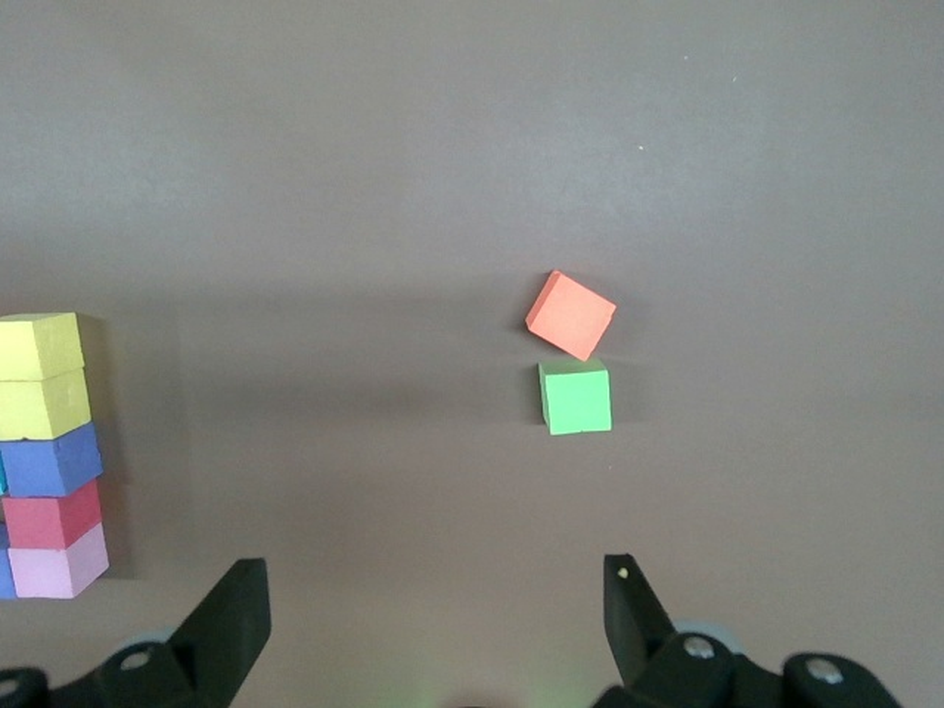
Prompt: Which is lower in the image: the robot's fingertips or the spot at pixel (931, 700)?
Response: The spot at pixel (931, 700).

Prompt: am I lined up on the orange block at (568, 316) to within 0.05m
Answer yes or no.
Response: No.

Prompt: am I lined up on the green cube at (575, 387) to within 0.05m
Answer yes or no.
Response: No.

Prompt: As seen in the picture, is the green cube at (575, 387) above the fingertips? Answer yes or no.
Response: Yes.

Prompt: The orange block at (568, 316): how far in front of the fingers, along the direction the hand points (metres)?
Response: Approximately 0.362m.

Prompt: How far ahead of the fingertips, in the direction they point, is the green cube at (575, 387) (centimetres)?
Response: Approximately 36.9cm.

